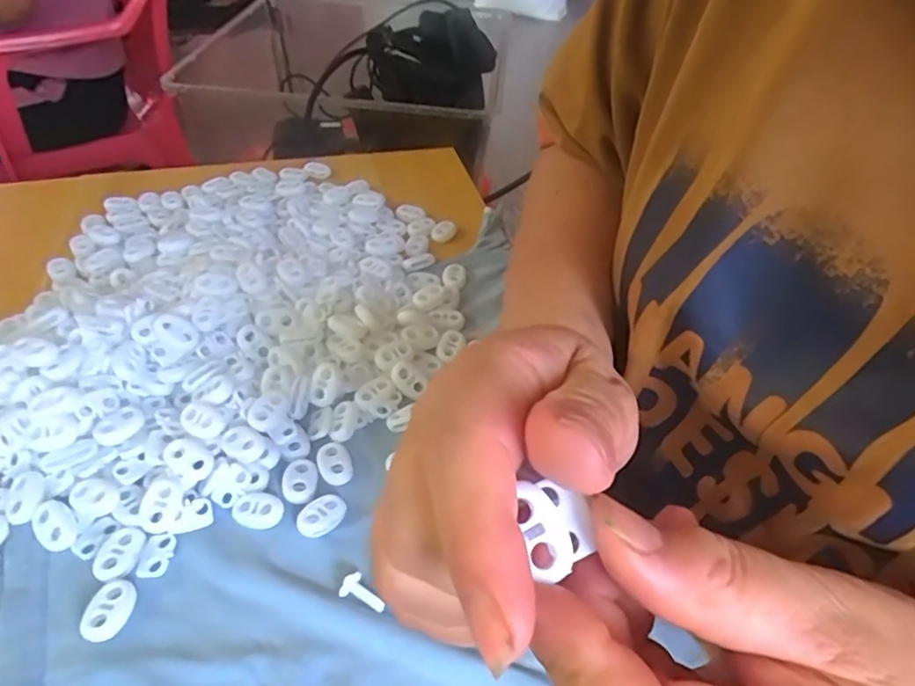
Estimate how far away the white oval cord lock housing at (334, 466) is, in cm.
27.9
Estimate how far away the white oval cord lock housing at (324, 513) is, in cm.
25.9
